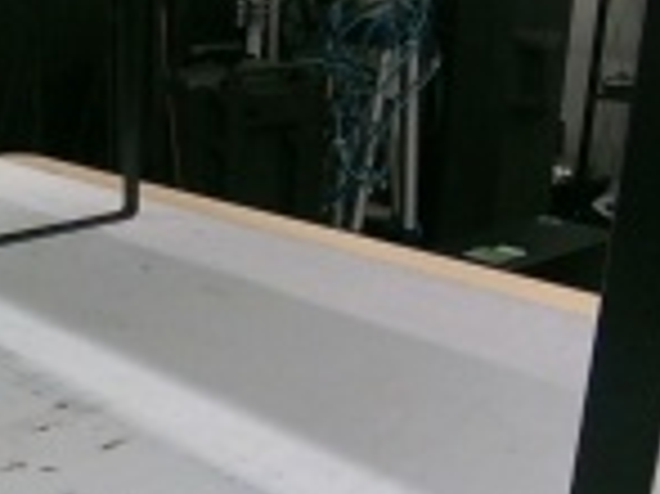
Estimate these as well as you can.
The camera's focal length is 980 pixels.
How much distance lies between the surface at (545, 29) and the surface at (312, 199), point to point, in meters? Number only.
0.740

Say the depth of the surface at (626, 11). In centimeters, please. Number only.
336.3

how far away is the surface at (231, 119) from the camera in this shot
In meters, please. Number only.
2.077

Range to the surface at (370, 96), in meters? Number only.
2.456

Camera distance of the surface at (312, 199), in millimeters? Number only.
2326

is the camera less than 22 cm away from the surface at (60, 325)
no

